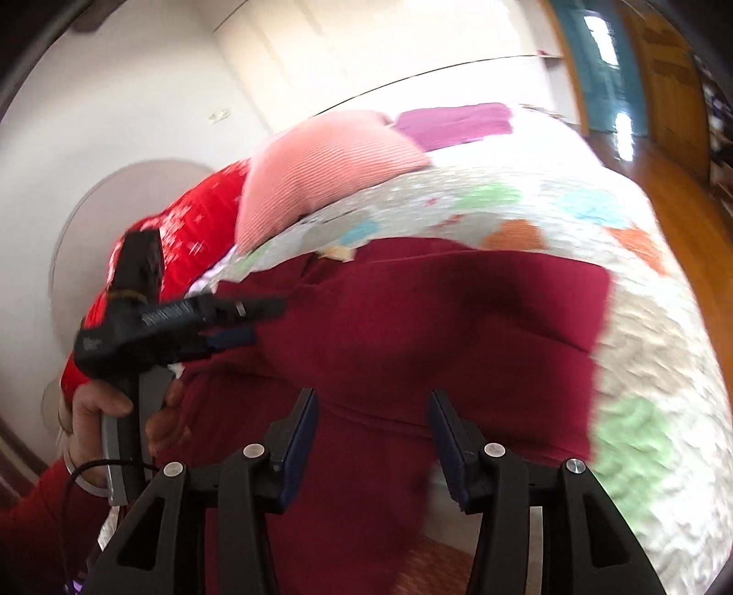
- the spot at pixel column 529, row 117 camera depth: 48 cm
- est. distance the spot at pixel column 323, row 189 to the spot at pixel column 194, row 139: 171 cm
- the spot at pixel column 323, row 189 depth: 47 cm
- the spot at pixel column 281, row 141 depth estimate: 49 cm
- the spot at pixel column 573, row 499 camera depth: 5 cm
